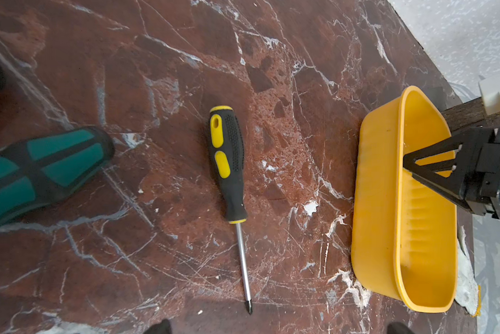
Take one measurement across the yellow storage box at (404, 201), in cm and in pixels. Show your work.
Physical span ~ 21.2 cm
Endpoints: (404, 91), (404, 302)
Apparent span = 302 - 91 = 211 px
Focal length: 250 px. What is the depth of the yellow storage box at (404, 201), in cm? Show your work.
Depth = focal length * physical span / apparent span = 250 * 21.2 / 211 = 25.1 cm
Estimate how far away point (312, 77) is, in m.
0.283
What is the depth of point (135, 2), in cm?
17.3
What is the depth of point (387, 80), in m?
0.396
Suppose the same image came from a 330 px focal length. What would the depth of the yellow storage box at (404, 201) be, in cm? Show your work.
Depth = focal length * physical span / apparent span = 330 * 21.2 / 211 = 33.2 cm
